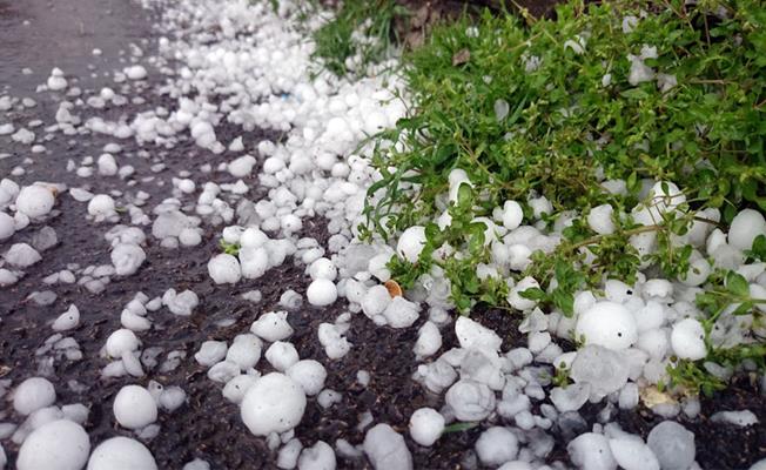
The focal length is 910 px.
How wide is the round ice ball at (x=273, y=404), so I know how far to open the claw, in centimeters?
2.2 cm
